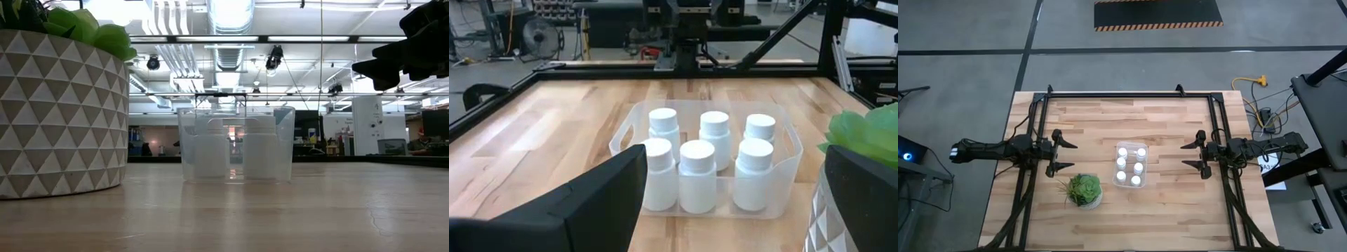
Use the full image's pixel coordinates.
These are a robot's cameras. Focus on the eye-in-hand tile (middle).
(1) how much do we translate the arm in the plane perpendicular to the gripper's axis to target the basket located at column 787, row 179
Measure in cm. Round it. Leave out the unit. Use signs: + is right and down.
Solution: (8, 14)
